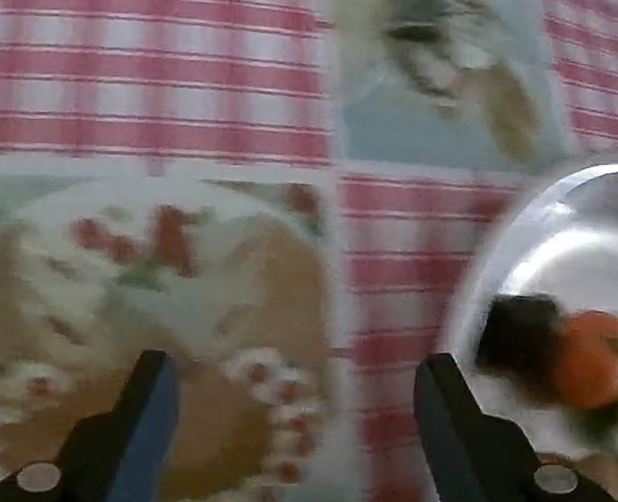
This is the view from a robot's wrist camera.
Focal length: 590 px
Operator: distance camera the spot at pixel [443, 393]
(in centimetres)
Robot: Approx. 10.3 centimetres.
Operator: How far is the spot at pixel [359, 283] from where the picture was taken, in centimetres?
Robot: Approx. 19.6 centimetres.
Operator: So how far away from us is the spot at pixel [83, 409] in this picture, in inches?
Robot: Approx. 6.2 inches.
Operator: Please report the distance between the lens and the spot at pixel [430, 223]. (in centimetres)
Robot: Approx. 21.1 centimetres.
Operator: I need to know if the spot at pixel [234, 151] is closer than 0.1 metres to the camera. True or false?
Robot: False.
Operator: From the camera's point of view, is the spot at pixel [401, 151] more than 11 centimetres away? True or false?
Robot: True.
